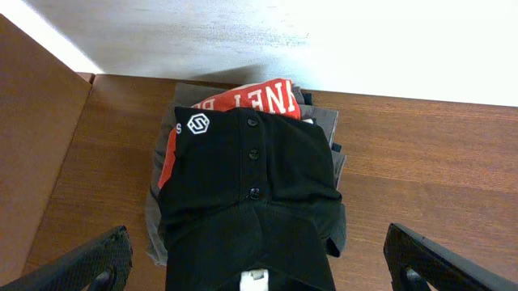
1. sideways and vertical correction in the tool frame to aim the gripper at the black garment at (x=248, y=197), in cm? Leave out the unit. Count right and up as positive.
[-1.1, -9.3]
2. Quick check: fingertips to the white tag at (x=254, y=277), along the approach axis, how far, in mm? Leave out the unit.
115
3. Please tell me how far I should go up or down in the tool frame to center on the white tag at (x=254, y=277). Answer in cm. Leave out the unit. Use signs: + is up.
-17.3
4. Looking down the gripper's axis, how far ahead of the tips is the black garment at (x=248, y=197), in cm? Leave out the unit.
14.7
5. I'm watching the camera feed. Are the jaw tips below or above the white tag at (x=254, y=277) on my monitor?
above
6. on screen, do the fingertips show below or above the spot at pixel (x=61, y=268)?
above
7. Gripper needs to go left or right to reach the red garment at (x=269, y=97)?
right
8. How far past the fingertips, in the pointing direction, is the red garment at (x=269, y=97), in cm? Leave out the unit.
26.8
